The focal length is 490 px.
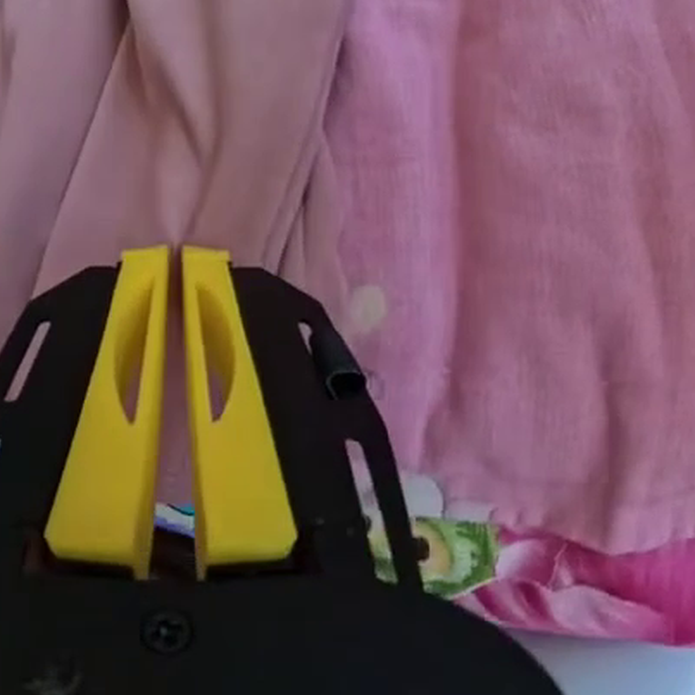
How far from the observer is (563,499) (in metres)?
0.188

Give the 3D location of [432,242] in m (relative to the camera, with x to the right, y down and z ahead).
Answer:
(0.033, -0.038, 0.184)

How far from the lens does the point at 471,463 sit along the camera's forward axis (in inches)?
7.63

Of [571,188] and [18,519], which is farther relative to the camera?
[571,188]

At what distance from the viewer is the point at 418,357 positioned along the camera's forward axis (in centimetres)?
18.9

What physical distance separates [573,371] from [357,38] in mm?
149

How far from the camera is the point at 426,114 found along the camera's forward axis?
17.8 centimetres

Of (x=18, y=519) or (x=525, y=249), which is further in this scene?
(x=525, y=249)

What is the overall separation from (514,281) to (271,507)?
134 millimetres

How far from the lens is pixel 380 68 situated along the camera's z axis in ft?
0.576

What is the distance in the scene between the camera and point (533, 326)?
0.174m

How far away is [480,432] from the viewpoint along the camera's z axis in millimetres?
188

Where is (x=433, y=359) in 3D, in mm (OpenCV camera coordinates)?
(33, 5, 190)

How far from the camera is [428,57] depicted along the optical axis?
176mm

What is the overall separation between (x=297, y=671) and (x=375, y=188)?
16.5 cm

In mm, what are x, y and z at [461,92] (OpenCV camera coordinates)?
(50, -94, 175)

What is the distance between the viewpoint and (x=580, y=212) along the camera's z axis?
0.162 meters

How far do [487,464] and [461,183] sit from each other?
0.105 m

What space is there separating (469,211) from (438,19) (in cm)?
7.9

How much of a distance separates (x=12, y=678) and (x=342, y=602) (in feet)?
0.124
